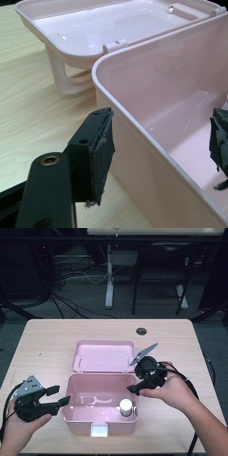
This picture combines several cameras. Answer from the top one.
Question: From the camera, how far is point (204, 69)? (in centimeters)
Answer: 28.2 cm

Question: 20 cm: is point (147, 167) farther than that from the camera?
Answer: no

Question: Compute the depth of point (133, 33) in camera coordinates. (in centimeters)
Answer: 26.3 cm

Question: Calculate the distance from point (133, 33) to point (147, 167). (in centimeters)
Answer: 18.8 cm

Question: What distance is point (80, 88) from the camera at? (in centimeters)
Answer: 28.8 cm

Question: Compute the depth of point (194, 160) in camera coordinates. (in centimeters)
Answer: 24.7 cm

